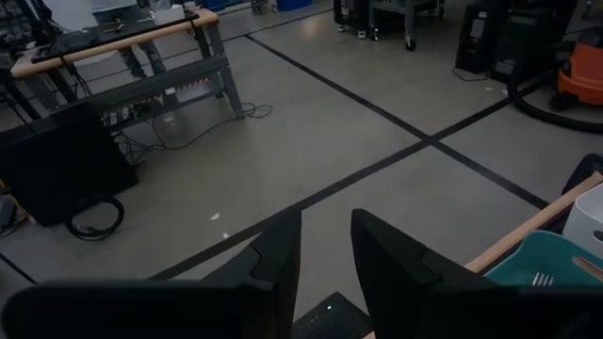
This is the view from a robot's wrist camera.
the teal bin at pixel (545, 254) observed depth: 40.6 centimeters
the teal bin at pixel (545, 254) left/right of gripper: right
up-down alignment to the teal bin at pixel (545, 254), tool frame: down 18.8 centimeters
